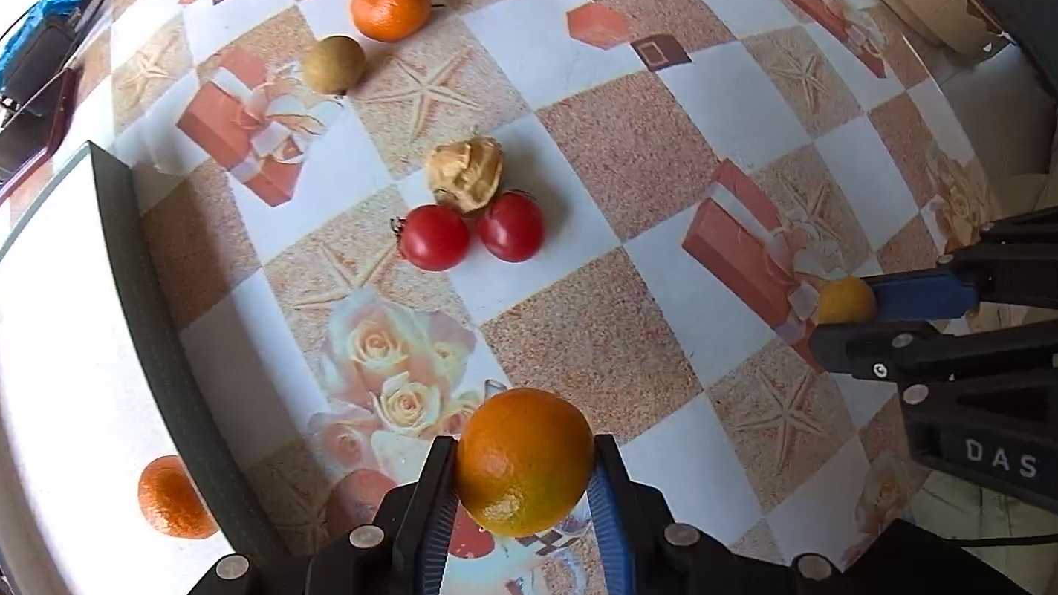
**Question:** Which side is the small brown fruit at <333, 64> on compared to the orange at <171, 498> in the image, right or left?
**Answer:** right

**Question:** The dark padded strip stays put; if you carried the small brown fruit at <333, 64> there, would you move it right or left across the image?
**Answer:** left

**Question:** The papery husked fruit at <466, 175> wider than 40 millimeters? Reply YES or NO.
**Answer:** NO

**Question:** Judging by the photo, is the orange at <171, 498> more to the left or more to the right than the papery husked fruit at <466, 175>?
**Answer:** left

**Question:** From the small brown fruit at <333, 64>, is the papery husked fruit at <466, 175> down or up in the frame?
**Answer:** down

